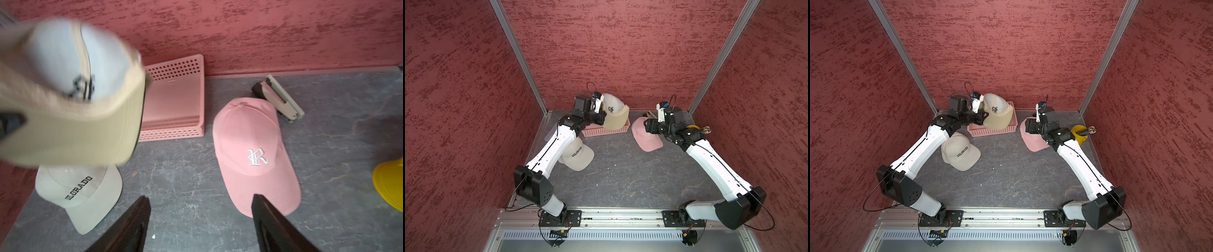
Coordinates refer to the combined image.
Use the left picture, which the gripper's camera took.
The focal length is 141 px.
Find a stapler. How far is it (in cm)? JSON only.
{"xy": [281, 100], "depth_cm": 39.3}
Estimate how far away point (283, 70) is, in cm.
47.7
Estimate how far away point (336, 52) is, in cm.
40.0
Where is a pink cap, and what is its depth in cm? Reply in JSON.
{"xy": [250, 152], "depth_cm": 29.7}
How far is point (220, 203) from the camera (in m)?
0.345
